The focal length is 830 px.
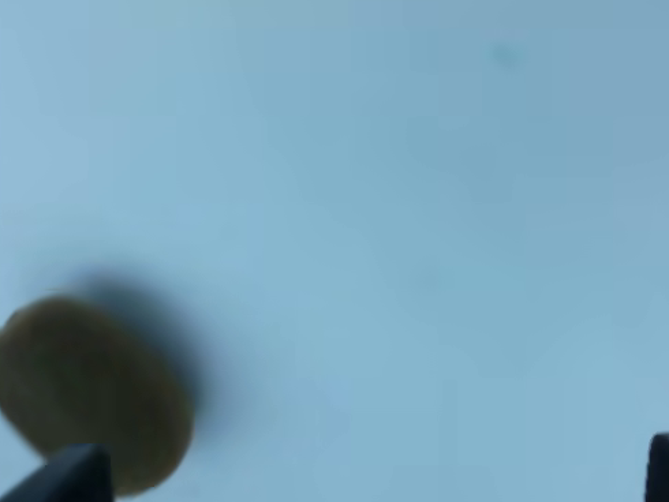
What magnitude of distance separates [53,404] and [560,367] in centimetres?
18.2

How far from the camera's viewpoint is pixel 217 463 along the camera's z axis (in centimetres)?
32.9

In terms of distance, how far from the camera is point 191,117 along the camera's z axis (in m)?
0.296

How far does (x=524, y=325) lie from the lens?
303 millimetres

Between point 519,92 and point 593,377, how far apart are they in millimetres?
108

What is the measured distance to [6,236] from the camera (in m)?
0.312

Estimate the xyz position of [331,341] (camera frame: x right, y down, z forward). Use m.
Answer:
(-0.001, 0.034, 0.311)

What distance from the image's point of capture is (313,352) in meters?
0.313

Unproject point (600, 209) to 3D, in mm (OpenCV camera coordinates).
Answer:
(93, -15, 291)

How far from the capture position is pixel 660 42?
27.6 centimetres

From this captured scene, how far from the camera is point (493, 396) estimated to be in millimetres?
311

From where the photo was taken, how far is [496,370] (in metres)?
0.308

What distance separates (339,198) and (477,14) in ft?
0.255

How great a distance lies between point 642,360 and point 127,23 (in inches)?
8.59

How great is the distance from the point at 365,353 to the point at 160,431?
80mm

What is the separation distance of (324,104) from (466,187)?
58 mm

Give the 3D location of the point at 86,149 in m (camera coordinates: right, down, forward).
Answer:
(-0.089, -0.036, 0.302)

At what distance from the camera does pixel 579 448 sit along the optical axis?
0.313 metres
